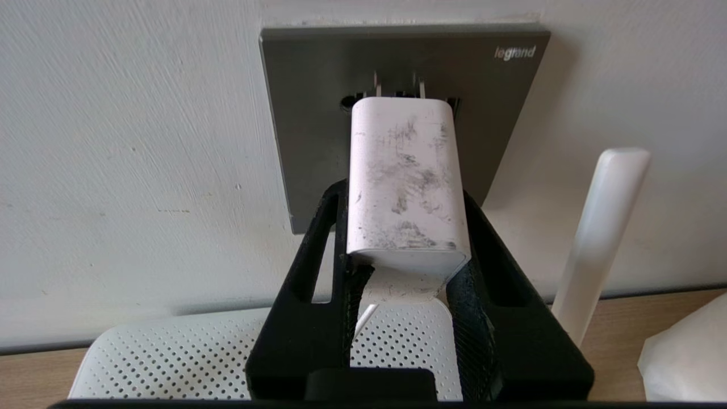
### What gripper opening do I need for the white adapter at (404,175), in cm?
3.1

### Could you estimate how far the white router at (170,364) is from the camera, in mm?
200

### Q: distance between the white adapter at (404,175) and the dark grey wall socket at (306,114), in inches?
1.8

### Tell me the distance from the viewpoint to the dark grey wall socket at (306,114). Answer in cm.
12.5

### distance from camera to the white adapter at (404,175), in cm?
10.0

